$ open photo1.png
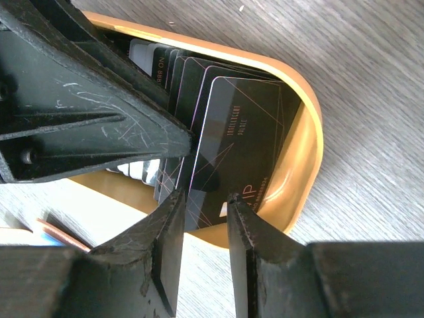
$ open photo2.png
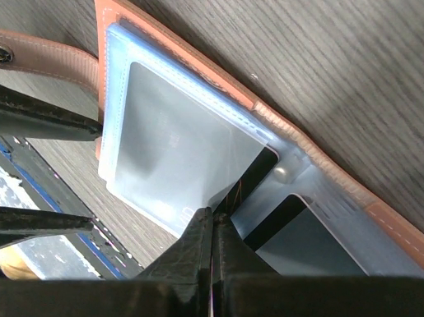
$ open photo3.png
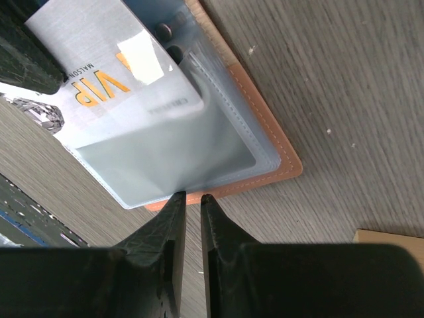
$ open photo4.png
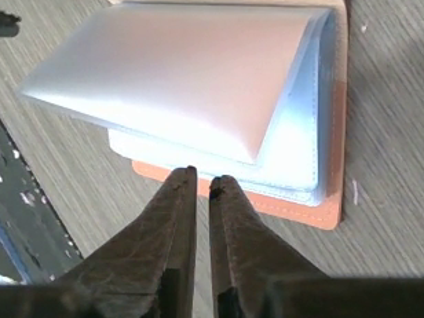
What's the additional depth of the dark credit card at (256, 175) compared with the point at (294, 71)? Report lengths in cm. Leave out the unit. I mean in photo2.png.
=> 2.3
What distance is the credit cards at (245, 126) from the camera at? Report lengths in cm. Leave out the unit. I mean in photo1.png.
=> 13.6
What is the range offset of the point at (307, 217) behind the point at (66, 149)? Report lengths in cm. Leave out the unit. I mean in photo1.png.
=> 5.2
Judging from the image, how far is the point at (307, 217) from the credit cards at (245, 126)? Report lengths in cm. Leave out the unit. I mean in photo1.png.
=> 8.1
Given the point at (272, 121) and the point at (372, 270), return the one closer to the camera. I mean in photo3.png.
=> point at (372, 270)
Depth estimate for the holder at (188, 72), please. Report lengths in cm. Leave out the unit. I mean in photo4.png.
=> 19.5
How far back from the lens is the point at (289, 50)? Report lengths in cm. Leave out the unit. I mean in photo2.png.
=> 9.0
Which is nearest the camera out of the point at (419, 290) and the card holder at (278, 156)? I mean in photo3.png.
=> point at (419, 290)
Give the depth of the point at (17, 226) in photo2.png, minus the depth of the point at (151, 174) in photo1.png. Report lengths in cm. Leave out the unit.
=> -4.6
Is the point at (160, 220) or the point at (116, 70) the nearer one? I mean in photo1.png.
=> point at (160, 220)
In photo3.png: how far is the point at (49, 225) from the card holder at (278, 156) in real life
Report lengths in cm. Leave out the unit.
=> 22.6
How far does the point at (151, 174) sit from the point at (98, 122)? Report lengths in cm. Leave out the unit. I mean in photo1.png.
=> 6.5
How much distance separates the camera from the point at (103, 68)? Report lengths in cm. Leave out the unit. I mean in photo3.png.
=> 10.2
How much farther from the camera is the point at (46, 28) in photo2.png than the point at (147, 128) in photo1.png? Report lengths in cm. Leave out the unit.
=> 3.4
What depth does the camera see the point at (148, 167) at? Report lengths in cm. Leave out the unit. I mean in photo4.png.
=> 28.0
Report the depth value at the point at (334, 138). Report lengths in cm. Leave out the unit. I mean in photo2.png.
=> 9.6
